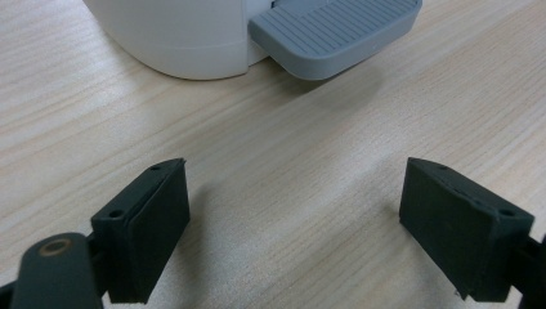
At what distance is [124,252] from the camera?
0.199 feet

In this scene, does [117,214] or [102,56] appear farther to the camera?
[102,56]

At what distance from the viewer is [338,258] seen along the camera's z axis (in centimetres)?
10.0

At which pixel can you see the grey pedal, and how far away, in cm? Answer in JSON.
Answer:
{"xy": [335, 32], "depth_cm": 10.9}

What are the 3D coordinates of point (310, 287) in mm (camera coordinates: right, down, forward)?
(13, 45, 95)

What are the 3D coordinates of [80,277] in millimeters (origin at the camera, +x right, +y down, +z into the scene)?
(-34, 22, 49)

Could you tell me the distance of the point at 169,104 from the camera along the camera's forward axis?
13.1cm

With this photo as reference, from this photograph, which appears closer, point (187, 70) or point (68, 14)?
point (187, 70)

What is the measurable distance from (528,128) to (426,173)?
0.092 meters

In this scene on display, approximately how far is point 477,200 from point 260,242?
6.7 centimetres

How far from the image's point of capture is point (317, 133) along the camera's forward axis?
125mm

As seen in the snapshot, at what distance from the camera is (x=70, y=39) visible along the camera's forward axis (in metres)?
0.153

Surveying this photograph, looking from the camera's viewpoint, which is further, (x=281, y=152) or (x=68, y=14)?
(x=68, y=14)

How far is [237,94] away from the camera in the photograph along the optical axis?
135mm

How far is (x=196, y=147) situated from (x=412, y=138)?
96mm

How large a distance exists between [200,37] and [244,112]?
0.119ft

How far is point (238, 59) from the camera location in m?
0.130

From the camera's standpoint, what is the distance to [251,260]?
9.9cm
